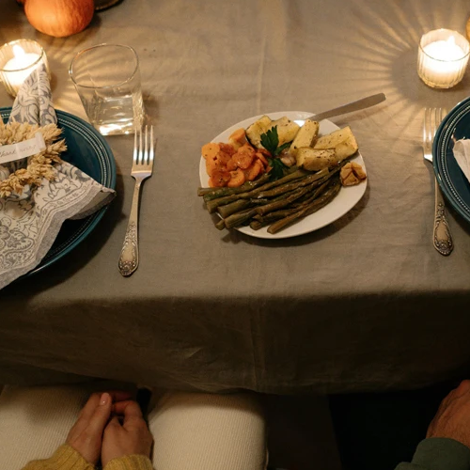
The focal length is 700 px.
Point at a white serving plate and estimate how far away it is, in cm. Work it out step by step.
Pixel: (313, 219)
Edges: (219, 134), (345, 213)
Span in pixels = √((345 − 219)² + (213 − 134)²) = 149 px
Real span ≈ 16.9 cm
Depth = focal length × real span ÷ span in pixels = 700 × 16.9 ÷ 149 = 79.4 cm
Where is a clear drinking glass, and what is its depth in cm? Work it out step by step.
Pixel: (109, 87)
Edges: (97, 45), (123, 133)
Span in pixels = √((123 − 97)² + (133 − 45)²) = 92 px
Real span ≈ 12.0 cm
Depth = focal length × real span ÷ span in pixels = 700 × 12.0 ÷ 92 = 91.3 cm
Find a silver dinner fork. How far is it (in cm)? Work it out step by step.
Pixel: (140, 176)
Edges: (125, 275), (148, 125)
Span in pixels = √((148 − 125)² + (275 − 125)²) = 152 px
Real span ≈ 18.5 cm
Depth = focal length × real span ÷ span in pixels = 700 × 18.5 ÷ 152 = 85.2 cm
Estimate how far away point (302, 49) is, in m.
1.019
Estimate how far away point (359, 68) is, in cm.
99.6
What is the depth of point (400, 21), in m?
1.063
